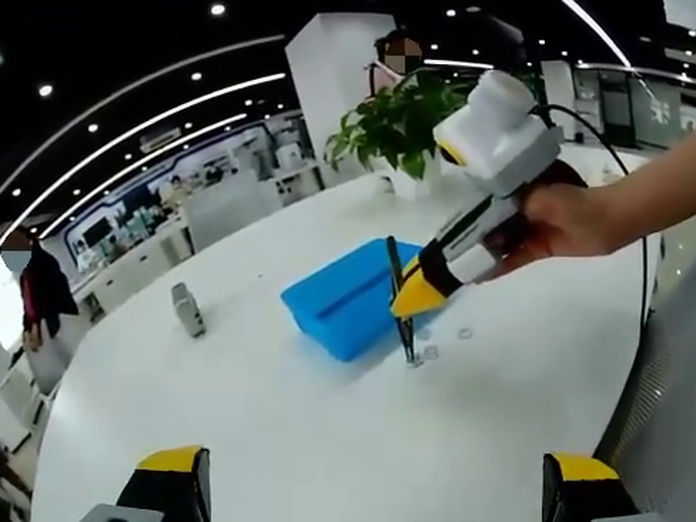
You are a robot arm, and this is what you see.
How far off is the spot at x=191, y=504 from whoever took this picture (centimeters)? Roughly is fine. 6 centimetres
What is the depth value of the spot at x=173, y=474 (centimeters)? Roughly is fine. 7 centimetres
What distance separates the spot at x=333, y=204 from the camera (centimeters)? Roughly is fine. 97 centimetres
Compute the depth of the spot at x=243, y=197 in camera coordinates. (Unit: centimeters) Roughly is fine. 168 centimetres
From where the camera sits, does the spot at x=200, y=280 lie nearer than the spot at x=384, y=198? yes
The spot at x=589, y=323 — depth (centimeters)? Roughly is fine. 23 centimetres
